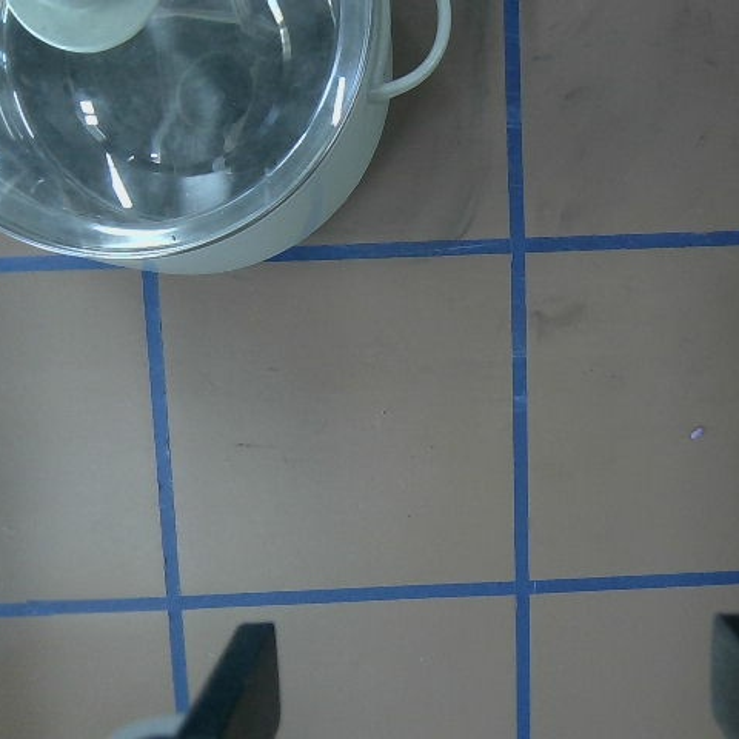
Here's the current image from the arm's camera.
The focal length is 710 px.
How far past the fingertips, in the pointing direction, is the lid at (147, 147)?
0.272 m.
Wrist camera view: which way, up or down, to aim the gripper at the lid at (147, 147)?
Up.
Could you work out how far sideways the hand has to go to line up with the lid at (147, 147)?
Left: 0.182 m.
